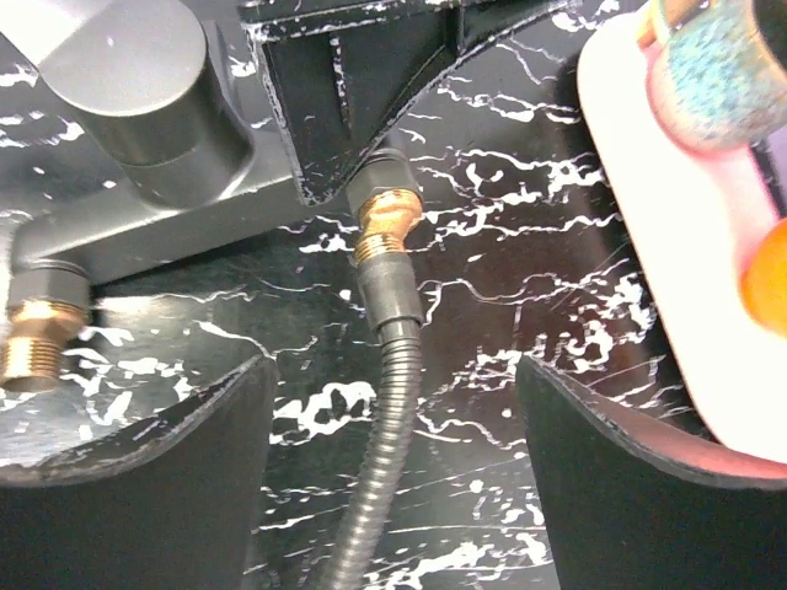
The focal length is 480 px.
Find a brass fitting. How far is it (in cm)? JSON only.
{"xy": [44, 326], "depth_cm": 18.4}
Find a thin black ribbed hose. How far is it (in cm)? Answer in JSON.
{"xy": [362, 525], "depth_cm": 14.9}
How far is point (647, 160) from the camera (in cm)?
37.7
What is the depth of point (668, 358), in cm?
37.4
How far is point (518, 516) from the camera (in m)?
0.289
